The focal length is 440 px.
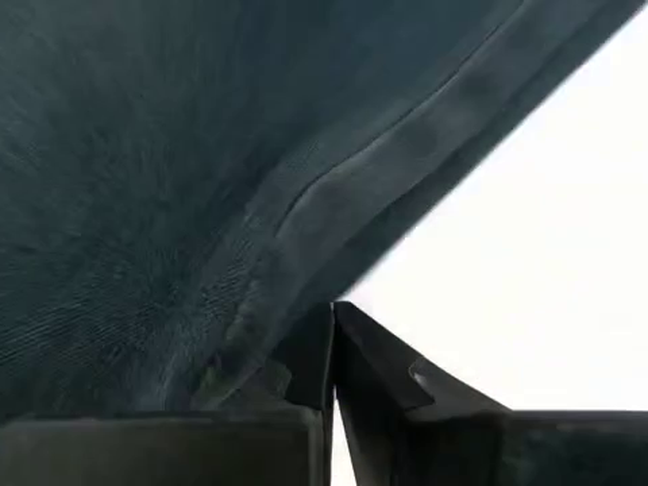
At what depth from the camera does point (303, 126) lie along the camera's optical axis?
4.88 inches

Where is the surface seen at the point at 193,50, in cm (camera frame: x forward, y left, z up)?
(11.0, 3.4, 5.0)

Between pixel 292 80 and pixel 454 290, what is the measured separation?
3.45 inches

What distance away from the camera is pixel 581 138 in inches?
6.20

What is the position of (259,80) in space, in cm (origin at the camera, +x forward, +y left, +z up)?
(11.7, 1.7, 4.4)

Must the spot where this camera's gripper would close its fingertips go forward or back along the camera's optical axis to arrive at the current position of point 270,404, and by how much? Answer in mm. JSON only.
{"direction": "back", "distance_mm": 51}

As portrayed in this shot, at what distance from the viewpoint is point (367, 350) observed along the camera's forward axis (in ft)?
0.256

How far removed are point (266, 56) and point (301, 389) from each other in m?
0.090

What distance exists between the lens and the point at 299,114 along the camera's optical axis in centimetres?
12.3

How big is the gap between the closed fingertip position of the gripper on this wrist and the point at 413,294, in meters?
0.049

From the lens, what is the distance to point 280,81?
11.9 cm

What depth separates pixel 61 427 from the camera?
34 mm

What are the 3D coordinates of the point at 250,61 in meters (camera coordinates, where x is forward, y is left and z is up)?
(0.115, 0.020, 0.048)

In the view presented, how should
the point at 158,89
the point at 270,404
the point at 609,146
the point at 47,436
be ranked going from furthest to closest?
the point at 609,146 → the point at 158,89 → the point at 270,404 → the point at 47,436

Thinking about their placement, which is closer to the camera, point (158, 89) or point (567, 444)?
point (567, 444)

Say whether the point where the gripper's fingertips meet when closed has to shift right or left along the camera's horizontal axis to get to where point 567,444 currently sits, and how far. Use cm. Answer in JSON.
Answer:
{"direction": "right", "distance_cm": 1.8}

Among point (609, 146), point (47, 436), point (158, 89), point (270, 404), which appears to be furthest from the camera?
point (609, 146)

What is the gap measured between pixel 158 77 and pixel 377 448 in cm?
9.9

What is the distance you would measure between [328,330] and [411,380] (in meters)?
0.024

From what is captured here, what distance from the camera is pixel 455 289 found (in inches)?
6.04

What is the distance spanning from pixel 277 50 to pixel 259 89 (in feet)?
0.038

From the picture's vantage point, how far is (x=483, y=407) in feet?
0.196

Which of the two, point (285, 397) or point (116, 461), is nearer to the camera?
point (116, 461)

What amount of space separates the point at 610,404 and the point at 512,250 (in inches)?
2.72

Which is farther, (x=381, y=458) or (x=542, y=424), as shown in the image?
(x=381, y=458)

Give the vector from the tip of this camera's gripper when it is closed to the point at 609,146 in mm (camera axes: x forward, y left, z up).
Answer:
(50, -98, 54)

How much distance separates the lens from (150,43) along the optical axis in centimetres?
10.7
